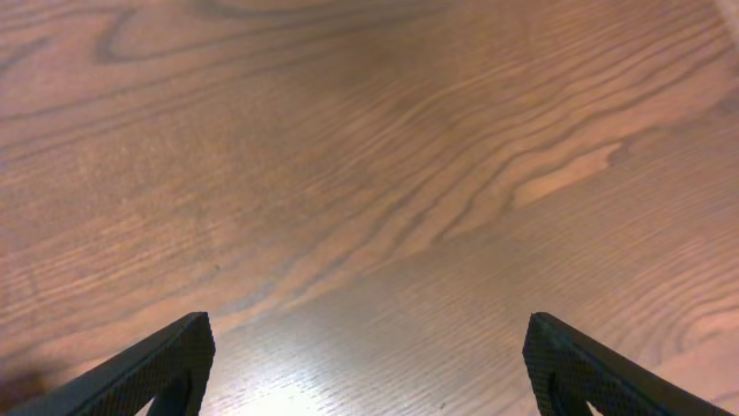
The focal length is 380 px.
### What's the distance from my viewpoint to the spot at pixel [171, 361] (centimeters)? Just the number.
7.6

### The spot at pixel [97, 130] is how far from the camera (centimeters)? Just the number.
30.7

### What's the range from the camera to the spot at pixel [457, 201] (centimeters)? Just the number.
32.8

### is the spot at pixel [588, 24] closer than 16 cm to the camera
No.

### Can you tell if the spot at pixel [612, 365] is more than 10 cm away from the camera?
No.

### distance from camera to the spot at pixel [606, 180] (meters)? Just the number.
0.340

